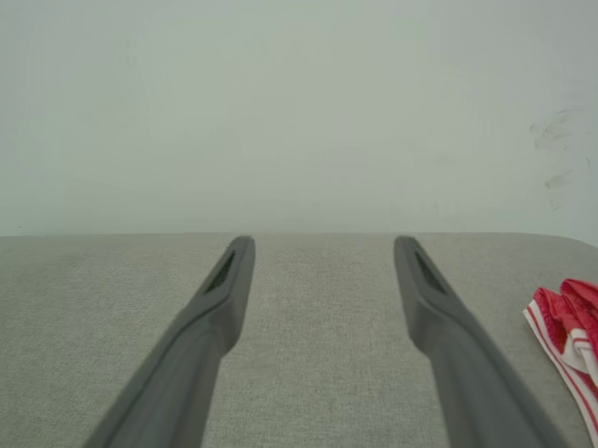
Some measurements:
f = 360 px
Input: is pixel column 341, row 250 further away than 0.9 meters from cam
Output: No
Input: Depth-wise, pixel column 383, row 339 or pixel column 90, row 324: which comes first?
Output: Pixel column 383, row 339
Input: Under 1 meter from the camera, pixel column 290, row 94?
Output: Yes
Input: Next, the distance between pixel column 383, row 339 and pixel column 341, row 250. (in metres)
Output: 0.166 meters
